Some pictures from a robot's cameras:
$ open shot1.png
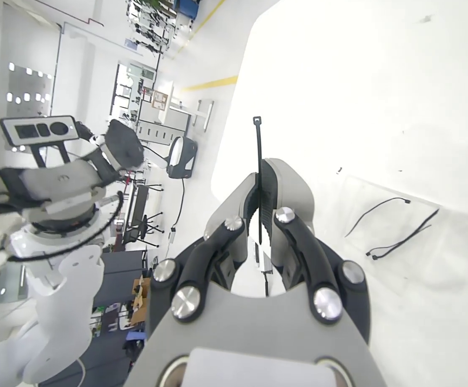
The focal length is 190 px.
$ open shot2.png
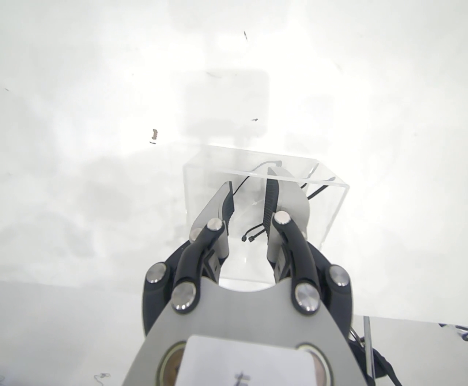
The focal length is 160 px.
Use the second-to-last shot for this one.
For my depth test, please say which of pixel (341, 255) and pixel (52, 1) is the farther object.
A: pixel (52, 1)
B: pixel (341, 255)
A: pixel (52, 1)
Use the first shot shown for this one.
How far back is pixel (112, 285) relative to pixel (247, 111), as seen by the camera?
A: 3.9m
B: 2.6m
A: 3.9m
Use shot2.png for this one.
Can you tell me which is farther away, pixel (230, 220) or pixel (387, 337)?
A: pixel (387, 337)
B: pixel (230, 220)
A: pixel (387, 337)
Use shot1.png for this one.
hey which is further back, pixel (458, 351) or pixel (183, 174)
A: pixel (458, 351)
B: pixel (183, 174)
B: pixel (183, 174)
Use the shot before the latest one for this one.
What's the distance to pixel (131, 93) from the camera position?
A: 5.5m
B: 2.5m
A: 5.5m
